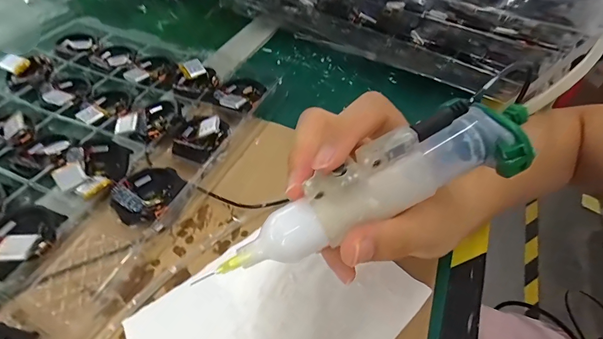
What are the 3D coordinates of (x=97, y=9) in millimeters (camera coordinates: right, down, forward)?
(-346, -272, 578)

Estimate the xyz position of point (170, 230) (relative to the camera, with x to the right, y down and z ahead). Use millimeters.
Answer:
(-102, 47, 265)

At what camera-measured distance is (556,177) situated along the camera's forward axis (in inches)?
11.95

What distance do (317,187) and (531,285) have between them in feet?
3.84

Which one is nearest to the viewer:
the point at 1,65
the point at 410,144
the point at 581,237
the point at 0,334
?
the point at 410,144

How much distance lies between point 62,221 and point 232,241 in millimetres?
131

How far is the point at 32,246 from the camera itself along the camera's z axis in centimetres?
23.6

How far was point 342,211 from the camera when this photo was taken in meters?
0.14

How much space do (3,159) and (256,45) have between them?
29.3 centimetres

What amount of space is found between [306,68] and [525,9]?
23.2 cm

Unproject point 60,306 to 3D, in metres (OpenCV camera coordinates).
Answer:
(-0.157, 0.089, 0.222)

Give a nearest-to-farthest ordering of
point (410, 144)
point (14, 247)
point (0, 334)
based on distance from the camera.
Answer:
point (410, 144), point (0, 334), point (14, 247)

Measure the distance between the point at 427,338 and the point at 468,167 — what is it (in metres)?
0.13

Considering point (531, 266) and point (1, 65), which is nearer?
point (1, 65)

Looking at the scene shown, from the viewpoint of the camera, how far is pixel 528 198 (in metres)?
0.32

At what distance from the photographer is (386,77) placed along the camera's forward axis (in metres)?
0.42

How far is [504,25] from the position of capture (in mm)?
341

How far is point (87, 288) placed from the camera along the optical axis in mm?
231

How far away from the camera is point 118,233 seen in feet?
0.83

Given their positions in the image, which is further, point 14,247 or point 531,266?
point 531,266

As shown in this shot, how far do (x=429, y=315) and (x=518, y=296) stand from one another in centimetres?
102.7

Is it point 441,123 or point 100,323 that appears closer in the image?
point 441,123

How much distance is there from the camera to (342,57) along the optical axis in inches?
17.37
